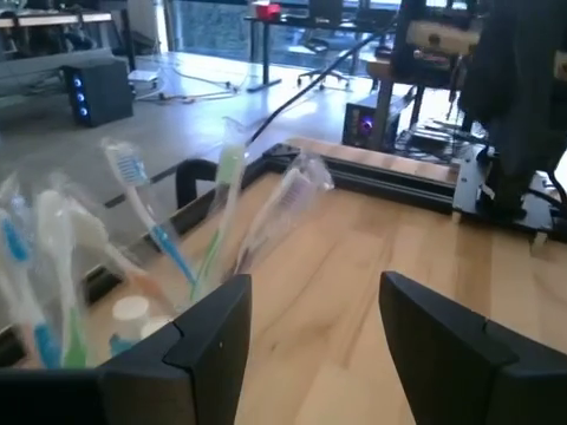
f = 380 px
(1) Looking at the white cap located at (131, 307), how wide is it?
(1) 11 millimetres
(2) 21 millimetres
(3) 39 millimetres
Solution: (2)
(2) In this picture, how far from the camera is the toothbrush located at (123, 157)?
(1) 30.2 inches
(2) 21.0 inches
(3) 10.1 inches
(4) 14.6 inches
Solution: (3)
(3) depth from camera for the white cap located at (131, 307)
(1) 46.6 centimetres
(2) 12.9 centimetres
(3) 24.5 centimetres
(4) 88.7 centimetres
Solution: (3)
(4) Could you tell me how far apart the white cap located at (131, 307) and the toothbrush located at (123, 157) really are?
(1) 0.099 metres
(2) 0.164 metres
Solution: (1)
